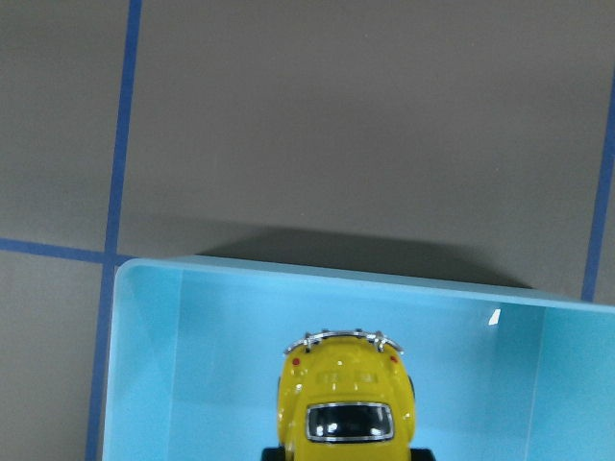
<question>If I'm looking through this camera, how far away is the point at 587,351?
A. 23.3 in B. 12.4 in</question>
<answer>B</answer>
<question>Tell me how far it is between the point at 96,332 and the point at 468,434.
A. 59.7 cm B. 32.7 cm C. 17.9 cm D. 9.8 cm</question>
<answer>B</answer>
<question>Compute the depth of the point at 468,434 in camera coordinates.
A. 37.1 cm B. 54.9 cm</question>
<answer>A</answer>
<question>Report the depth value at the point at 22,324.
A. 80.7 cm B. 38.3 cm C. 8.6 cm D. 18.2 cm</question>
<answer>B</answer>
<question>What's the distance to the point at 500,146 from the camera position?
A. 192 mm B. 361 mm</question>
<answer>B</answer>
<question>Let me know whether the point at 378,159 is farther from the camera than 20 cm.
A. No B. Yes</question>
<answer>B</answer>
